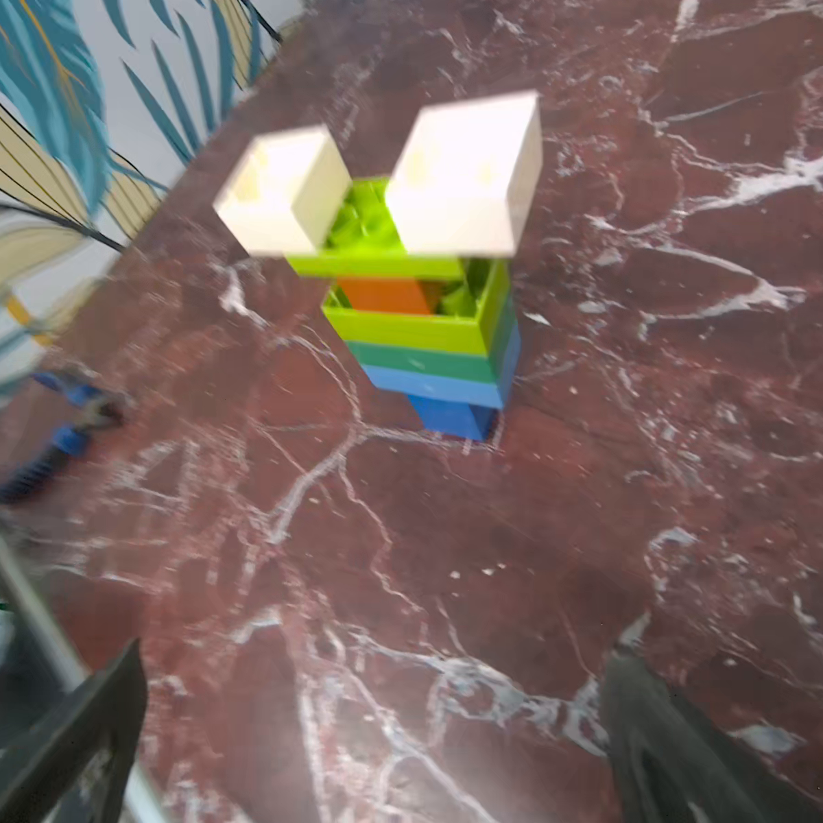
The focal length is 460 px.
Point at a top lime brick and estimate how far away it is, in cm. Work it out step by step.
Location: (360, 249)
Edges: (375, 278), (378, 178)
Apparent size = √((378 − 375)² + (278 − 178)²) = 100 px
Physical size ≈ 3.3 cm
Distance from the camera = focal length × physical size / apparent size = 460 × 3.3 / 100 = 15.2 cm
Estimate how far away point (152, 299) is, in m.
0.444
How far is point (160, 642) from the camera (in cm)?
26.9
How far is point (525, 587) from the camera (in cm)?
20.3
